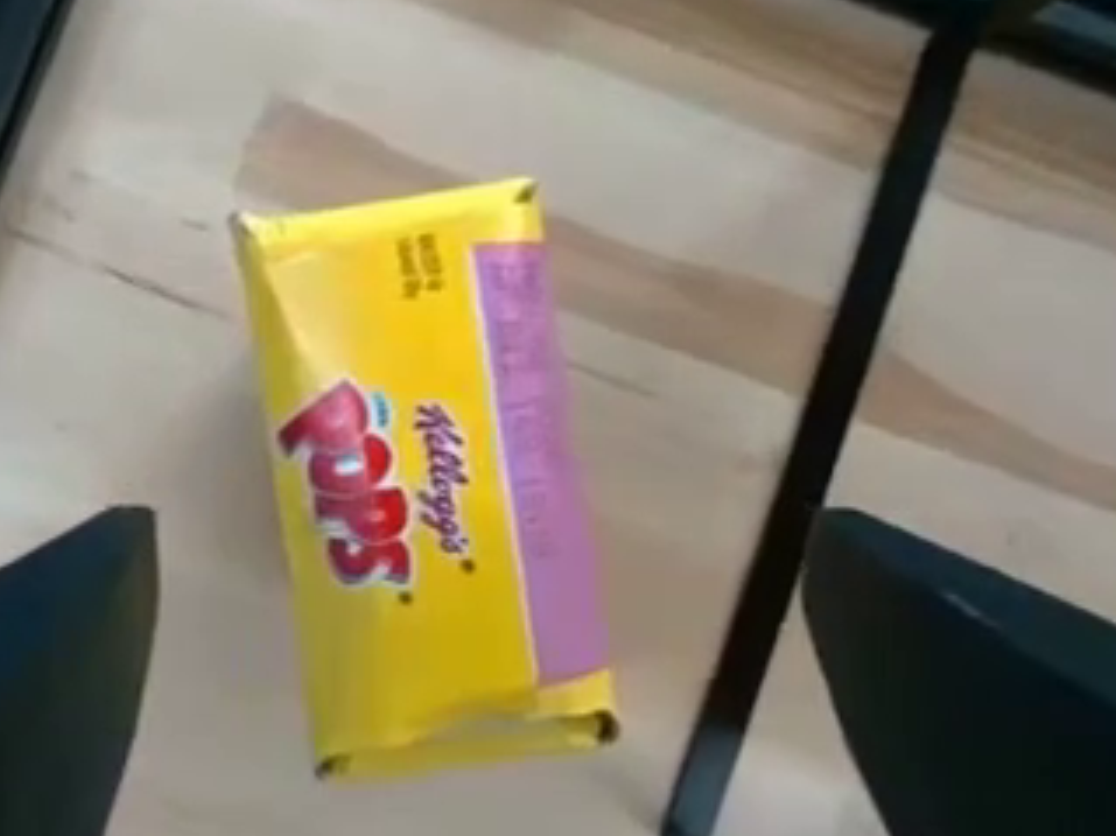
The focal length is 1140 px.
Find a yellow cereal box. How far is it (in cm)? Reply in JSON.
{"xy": [397, 288], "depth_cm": 14.5}
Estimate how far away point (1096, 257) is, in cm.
27.5
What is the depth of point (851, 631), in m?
0.097
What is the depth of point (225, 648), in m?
0.266
